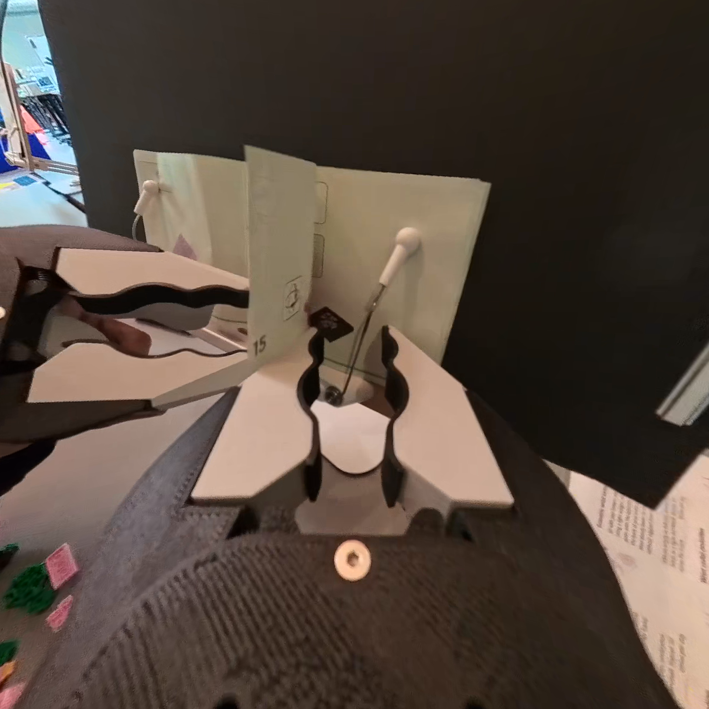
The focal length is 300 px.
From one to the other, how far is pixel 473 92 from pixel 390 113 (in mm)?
31

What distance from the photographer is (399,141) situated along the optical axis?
0.388 ft

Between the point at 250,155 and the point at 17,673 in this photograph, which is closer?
the point at 250,155

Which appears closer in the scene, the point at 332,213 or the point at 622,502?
the point at 332,213

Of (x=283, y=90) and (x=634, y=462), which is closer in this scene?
(x=634, y=462)

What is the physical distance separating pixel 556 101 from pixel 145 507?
154 millimetres

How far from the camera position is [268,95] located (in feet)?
0.467

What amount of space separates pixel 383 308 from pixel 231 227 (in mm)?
111

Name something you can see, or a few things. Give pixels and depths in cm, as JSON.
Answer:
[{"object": "black backdrop", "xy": [460, 96], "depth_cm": 10.3}, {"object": "printed sheet", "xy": [652, 556], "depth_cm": 21.3}]

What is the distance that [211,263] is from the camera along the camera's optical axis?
0.201 metres

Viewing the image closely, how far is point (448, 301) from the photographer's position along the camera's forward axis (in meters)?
0.130

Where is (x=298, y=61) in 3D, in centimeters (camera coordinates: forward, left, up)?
(12.9, 2.4, 12.7)

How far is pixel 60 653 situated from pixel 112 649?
1.0 centimetres

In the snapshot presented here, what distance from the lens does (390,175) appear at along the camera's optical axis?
0.124 metres

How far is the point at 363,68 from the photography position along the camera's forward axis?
0.382ft

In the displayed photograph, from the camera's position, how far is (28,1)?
4311 mm

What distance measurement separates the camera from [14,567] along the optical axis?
25.5 centimetres

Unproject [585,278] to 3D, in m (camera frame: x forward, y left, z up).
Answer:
(0.103, -0.080, 0.026)
